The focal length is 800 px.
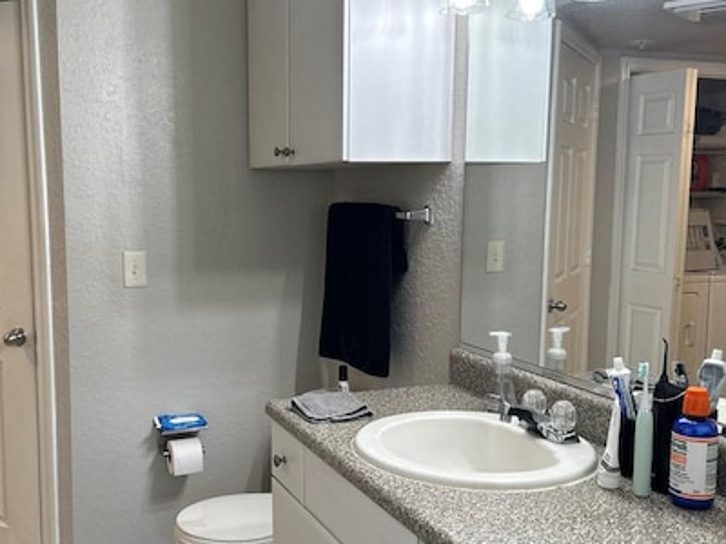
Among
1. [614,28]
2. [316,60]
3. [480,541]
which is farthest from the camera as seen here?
[316,60]

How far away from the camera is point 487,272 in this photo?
2.12m

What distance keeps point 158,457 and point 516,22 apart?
5.86 ft

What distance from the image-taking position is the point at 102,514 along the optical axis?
2622 mm

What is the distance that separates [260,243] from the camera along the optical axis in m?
2.77

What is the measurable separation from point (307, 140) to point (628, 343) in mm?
1001

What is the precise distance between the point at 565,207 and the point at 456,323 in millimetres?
478

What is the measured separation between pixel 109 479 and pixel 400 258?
49.1 inches

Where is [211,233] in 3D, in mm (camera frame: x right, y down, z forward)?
(-518, -133, 2688)

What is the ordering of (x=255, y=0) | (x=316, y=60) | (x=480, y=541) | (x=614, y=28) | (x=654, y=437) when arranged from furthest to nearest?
1. (x=255, y=0)
2. (x=316, y=60)
3. (x=614, y=28)
4. (x=654, y=437)
5. (x=480, y=541)

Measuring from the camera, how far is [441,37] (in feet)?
6.78

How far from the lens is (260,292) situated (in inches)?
110

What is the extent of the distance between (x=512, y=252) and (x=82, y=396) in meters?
1.46

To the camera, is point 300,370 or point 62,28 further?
point 300,370

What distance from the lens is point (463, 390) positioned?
213cm

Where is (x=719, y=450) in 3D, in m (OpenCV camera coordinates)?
(0.60, 0.31, 1.42)

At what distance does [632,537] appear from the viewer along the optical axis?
123 centimetres

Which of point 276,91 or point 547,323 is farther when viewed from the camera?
point 276,91

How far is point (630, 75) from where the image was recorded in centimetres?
168

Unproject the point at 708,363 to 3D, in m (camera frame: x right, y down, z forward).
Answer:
(0.63, 0.17, 1.52)

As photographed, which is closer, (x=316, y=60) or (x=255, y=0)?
(x=316, y=60)

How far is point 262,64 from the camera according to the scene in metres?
2.50

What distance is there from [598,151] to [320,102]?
72cm
